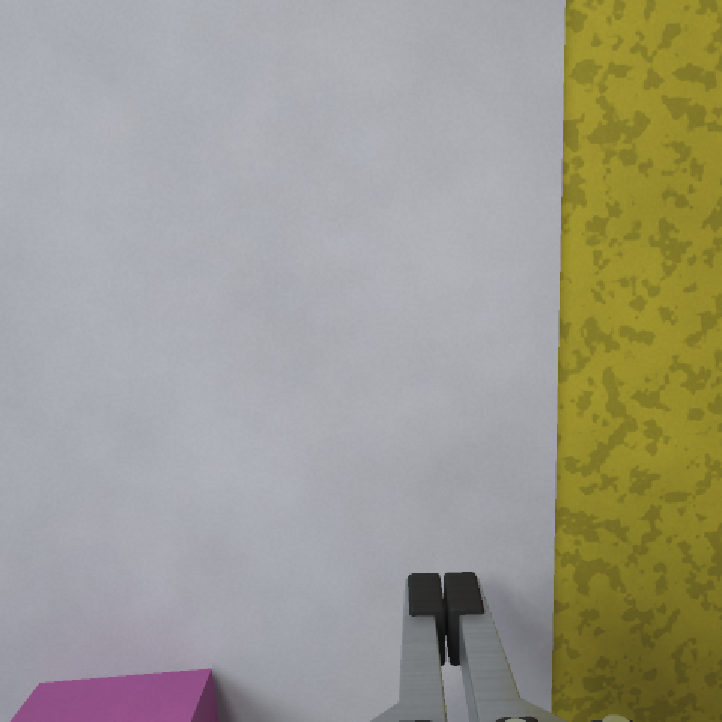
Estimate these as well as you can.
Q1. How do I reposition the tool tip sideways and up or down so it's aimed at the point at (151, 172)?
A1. 2.7 inches to the left, 3.7 inches up

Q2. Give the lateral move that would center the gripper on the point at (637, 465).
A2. 2.1 inches to the right

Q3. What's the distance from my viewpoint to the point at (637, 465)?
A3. 7.0 inches

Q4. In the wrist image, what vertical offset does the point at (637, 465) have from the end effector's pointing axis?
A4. 0.7 inches up

